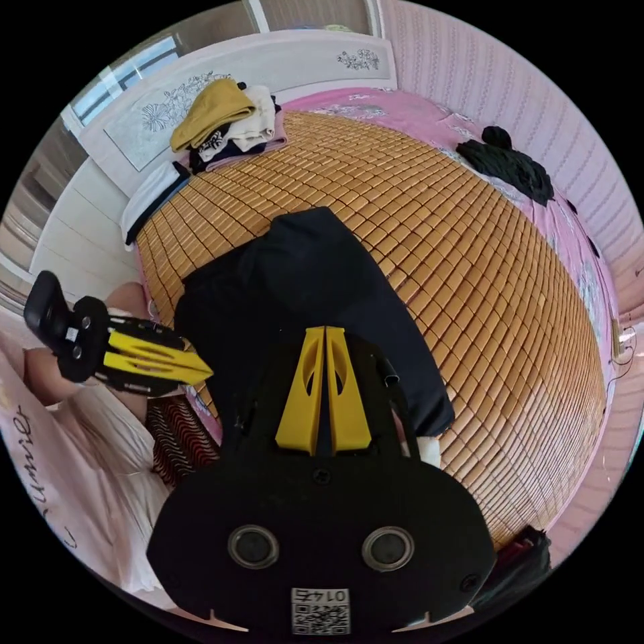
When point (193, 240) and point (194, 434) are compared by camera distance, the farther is point (194, 434).
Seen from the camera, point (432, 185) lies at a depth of 31.0 cm.
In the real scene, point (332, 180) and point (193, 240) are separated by 32.4 cm, point to point.
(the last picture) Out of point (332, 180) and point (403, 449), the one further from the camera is point (332, 180).
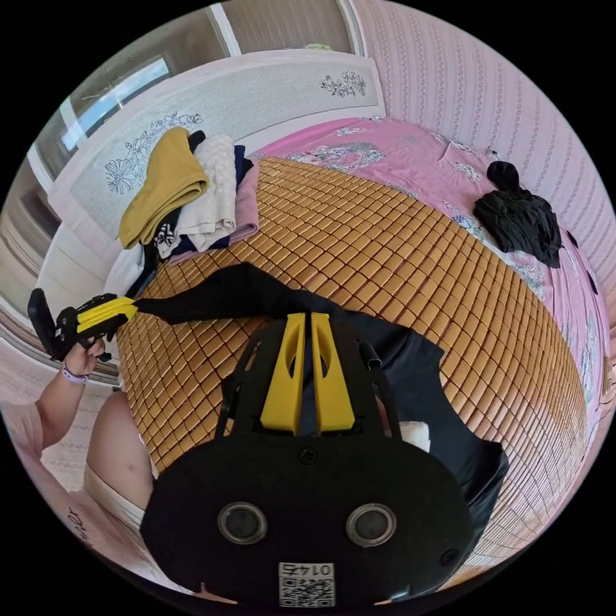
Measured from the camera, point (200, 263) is 37.5 cm away.
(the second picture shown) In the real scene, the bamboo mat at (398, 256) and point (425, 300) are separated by 9.2 cm, point to point.
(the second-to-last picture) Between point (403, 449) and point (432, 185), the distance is 49.7 cm.
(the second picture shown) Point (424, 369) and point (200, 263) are 48.8 cm apart.
